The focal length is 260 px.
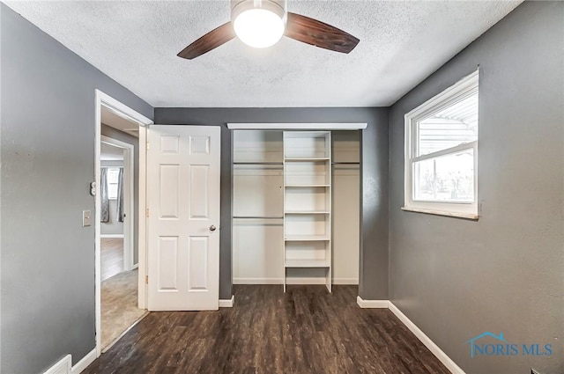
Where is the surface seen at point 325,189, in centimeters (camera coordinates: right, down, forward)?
(63, 4, 373)

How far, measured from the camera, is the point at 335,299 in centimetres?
330

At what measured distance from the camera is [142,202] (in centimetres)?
299

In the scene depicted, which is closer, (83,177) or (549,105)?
(549,105)

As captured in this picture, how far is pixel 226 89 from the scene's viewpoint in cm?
257

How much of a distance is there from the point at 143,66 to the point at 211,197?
1.45 metres

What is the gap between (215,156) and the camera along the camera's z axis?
3.00m

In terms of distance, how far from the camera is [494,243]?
158cm

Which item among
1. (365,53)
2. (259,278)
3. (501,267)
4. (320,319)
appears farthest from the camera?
(259,278)

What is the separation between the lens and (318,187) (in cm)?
368

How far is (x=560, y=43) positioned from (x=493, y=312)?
4.93 ft

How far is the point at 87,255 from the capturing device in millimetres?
2000

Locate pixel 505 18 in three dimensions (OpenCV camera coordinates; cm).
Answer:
(130, -98, 150)

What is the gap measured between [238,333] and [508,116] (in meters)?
2.73

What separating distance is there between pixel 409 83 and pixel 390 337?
2416 mm

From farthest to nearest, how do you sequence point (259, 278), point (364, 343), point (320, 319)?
point (259, 278) > point (320, 319) > point (364, 343)

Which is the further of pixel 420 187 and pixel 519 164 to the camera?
pixel 420 187

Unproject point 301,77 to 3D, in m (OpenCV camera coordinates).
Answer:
(0.18, -0.98, 2.28)

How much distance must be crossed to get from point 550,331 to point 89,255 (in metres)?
2.93

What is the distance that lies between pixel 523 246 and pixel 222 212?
2.66m

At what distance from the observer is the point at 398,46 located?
70.4 inches

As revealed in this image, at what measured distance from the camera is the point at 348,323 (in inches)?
107

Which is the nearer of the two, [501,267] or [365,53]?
[501,267]
